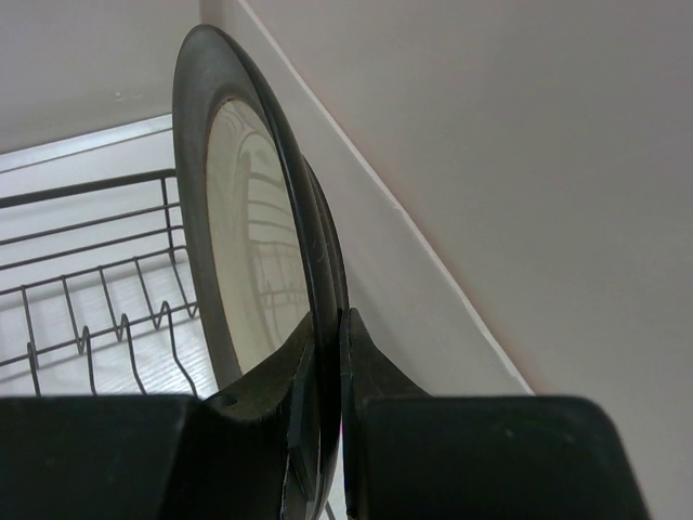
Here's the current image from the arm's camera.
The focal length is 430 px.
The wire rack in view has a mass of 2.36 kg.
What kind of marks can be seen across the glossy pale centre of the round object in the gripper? Its glossy centre shows curved, streaky lines that look like reflections.
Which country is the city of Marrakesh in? Morocco
Distance of the dark-rimmed plate seen at (255,249) from the lens (cm)? Answer in JSON. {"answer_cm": 22.6}
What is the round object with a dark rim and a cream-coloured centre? It is a plate.
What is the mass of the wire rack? 2.36 kg
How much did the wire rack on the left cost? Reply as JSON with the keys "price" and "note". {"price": null, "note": "The photo can't show what the rack cost."}
